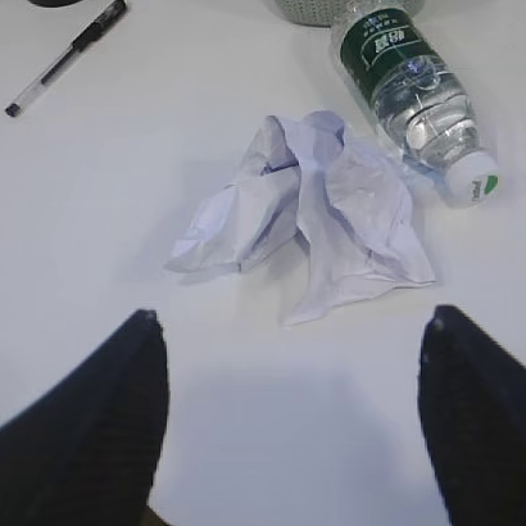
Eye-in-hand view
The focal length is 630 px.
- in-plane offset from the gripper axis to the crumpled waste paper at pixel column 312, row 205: 1.8 centimeters to the right; 8.4 centimeters down
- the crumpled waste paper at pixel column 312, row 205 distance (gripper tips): 24.6 centimeters
